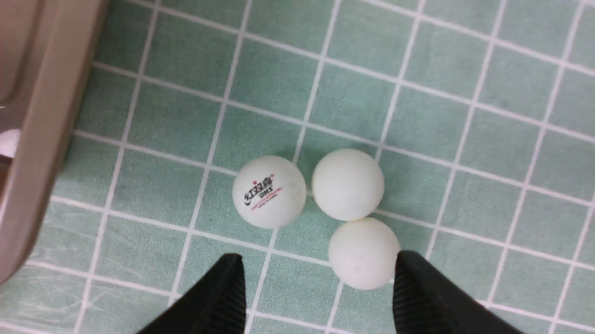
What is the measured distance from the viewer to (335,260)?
0.23 meters

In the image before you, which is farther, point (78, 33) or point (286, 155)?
point (286, 155)

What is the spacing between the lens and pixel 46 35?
22.8cm

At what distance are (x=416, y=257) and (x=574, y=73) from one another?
22.5cm

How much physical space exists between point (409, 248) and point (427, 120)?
0.08 meters

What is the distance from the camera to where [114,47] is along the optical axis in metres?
0.23

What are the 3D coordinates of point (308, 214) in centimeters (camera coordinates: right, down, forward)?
(0.1, 2.4, 25.4)

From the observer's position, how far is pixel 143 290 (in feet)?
0.81

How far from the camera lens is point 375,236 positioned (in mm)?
228

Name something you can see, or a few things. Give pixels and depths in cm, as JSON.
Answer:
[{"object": "logo ball", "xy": [268, 191], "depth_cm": 21.2}]

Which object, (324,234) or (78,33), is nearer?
(78,33)

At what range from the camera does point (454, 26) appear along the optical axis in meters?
0.26

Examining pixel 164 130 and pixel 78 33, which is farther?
pixel 164 130

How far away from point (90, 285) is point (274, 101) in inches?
5.93

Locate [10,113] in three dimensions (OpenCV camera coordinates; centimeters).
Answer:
(-16.0, -3.3, 22.9)

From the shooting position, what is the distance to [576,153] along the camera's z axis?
269mm

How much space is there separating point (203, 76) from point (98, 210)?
97mm

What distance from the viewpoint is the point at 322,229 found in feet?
0.84
